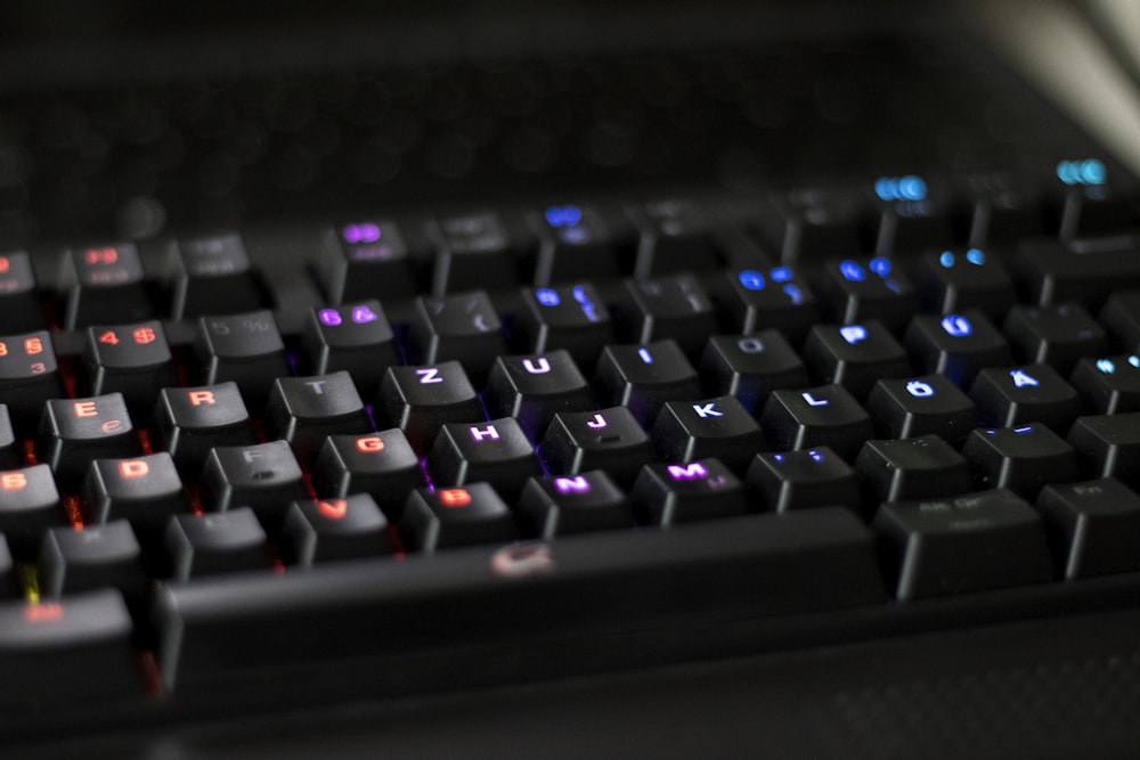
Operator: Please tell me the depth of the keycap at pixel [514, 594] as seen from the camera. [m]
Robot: 0.315 m
